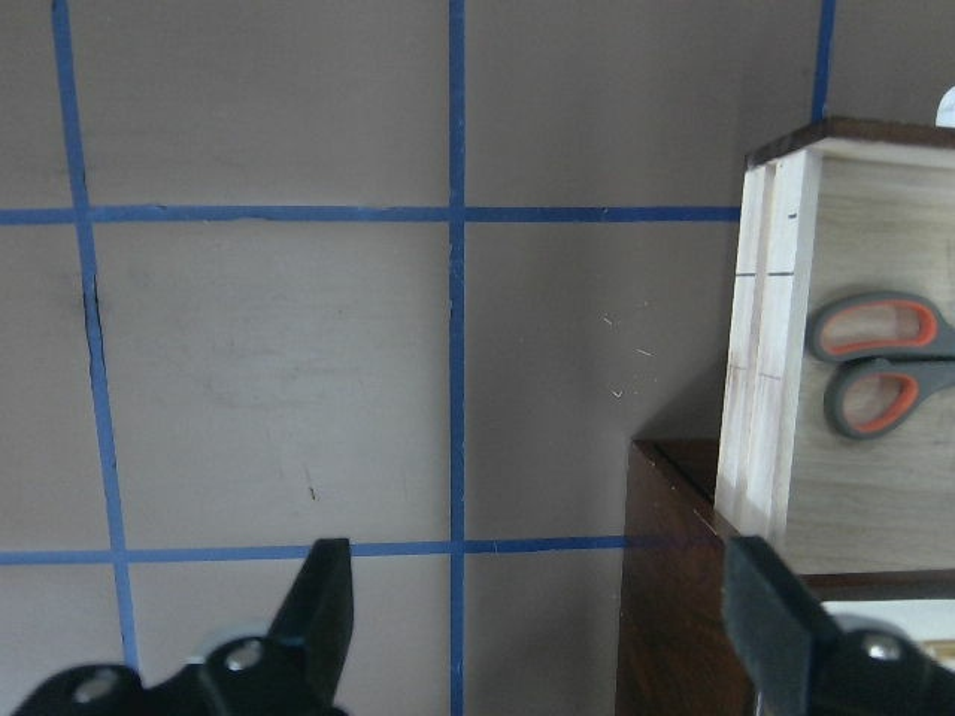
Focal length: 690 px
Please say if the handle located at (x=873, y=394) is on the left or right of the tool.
Right.
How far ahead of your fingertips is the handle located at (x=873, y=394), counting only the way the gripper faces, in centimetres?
21.9 cm.
